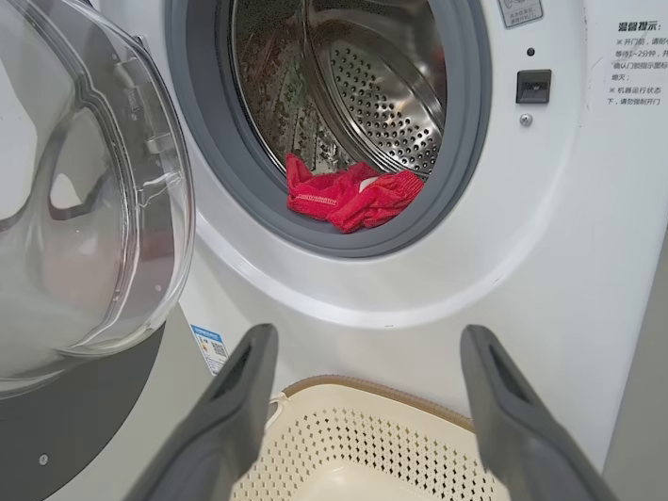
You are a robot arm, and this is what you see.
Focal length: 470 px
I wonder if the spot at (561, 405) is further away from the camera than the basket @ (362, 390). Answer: No
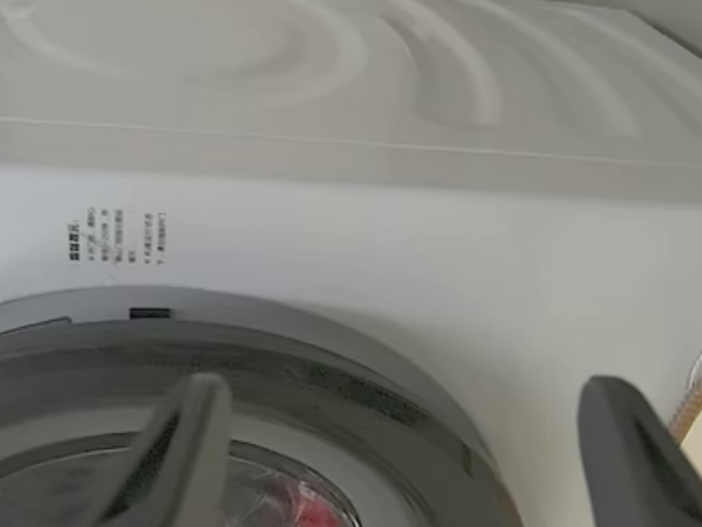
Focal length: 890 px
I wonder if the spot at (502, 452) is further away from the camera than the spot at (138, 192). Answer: Yes
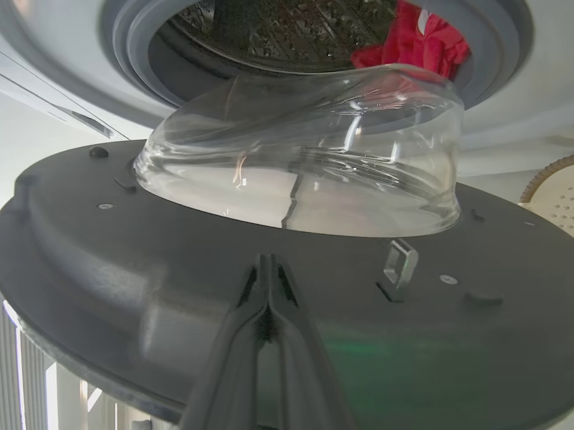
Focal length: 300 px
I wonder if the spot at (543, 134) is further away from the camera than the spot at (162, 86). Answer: Yes
